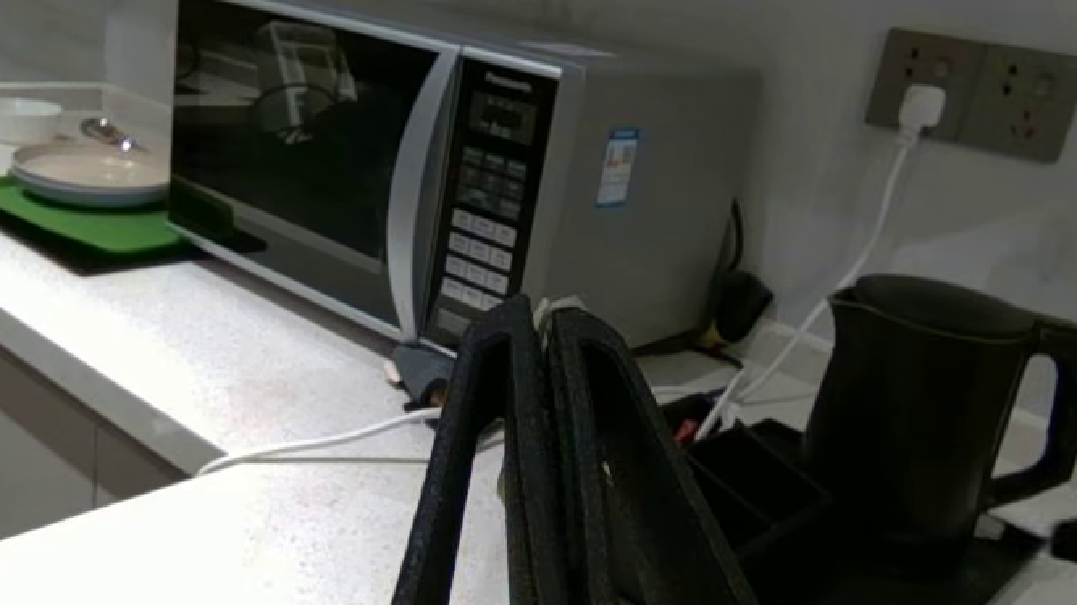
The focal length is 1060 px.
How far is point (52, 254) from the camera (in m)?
1.098
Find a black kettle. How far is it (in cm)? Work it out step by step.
Pixel: (934, 350)
Edges: (924, 540), (972, 291)
Apparent span = √((972 - 924)² + (540 - 291)²) = 254 px
Real span ≈ 17.6 cm
Depth = focal length · real span / apparent span = 1060 · 17.6 / 254 = 73.4 cm
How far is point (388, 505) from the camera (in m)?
0.732
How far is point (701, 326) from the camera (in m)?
1.115
